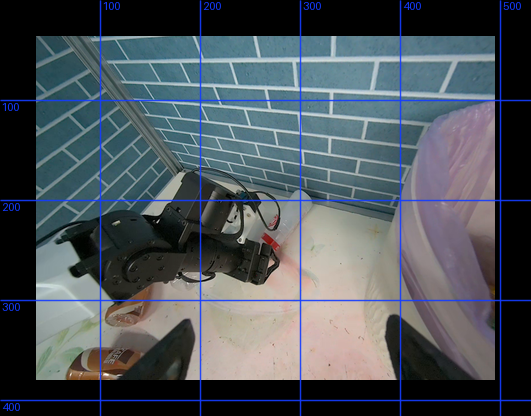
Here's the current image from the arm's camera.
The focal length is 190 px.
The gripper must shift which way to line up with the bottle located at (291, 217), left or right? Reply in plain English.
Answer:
Right, as far as I can tell.
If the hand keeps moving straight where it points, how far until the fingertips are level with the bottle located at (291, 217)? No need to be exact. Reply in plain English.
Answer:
About 352 millimeters.
